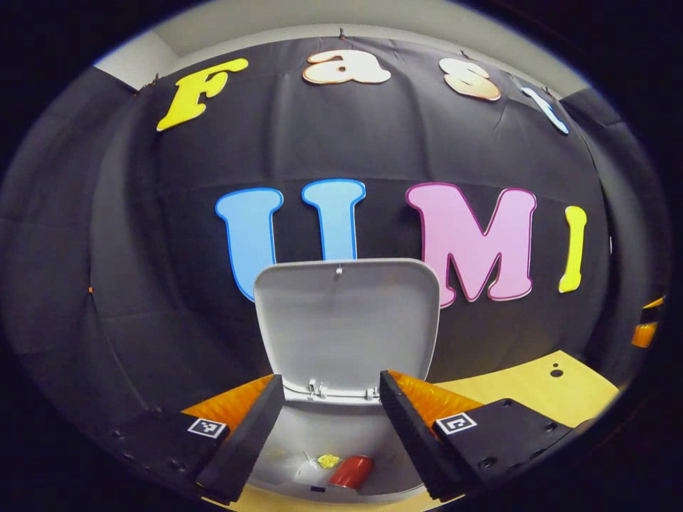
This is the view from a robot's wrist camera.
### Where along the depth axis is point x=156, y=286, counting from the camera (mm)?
Roughly 494 mm from the viewpoint.

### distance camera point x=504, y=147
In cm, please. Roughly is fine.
Maybe 40 cm.

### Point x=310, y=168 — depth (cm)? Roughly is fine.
Maybe 44 cm.

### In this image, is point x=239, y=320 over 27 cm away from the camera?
yes

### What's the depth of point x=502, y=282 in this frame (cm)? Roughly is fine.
Looks like 46 cm.

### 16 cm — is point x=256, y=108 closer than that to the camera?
no

